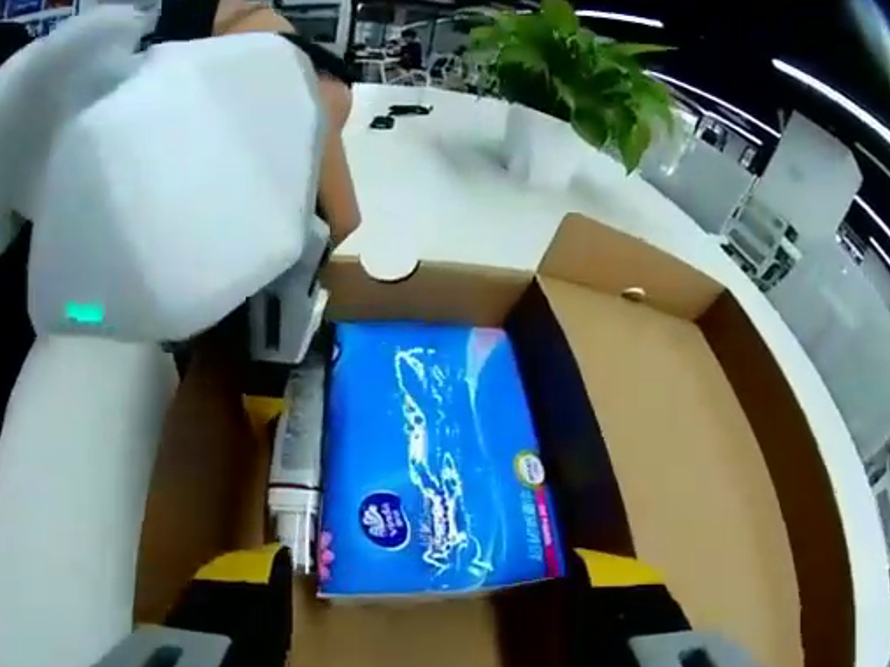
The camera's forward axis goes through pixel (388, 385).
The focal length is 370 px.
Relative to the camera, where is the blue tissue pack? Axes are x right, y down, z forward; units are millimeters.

(7, 29, 145)

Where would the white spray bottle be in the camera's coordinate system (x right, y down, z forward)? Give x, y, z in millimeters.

(-56, 27, 171)

